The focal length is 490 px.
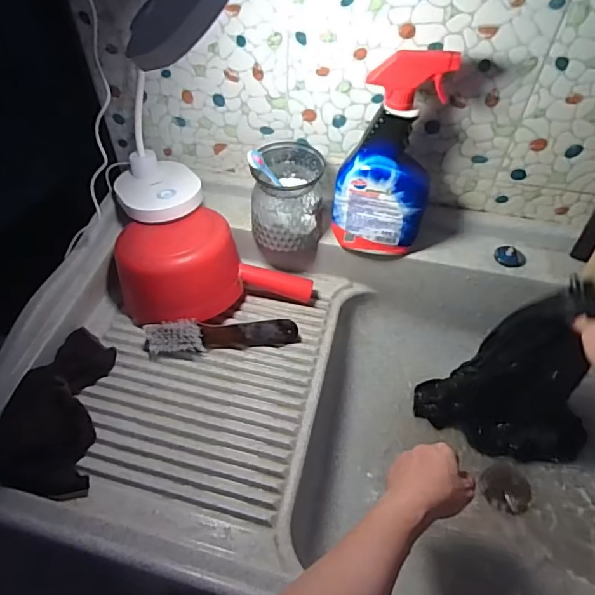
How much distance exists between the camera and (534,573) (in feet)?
2.056

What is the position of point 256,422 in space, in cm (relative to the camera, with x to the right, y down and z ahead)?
(-5.2, 15.2, 59.6)

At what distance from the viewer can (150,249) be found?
0.645 m

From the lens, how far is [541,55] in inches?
22.36

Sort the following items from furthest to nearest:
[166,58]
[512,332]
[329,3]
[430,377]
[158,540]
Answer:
1. [430,377]
2. [512,332]
3. [329,3]
4. [158,540]
5. [166,58]

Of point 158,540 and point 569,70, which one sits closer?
point 158,540

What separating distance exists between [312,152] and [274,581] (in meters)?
0.518

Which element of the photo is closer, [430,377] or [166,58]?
[166,58]

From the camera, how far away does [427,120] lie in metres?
0.651

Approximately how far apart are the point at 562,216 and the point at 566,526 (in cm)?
41.8

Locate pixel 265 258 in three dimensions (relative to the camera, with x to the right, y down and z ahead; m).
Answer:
(-0.054, -0.064, 0.789)

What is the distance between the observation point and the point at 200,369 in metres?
0.644

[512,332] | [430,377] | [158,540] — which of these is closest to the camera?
[158,540]

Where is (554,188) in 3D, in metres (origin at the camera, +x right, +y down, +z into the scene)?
(0.345, -0.148, 0.691)

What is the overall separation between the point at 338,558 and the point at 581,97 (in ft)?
1.860

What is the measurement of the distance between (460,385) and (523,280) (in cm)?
16.7

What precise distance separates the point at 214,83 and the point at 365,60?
209 millimetres

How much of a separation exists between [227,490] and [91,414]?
0.622 feet

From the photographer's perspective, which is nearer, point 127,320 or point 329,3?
point 329,3

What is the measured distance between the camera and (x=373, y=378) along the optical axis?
0.787 metres

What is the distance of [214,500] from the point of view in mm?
529

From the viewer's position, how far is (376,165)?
2.061 feet

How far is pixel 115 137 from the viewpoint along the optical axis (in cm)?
77.5
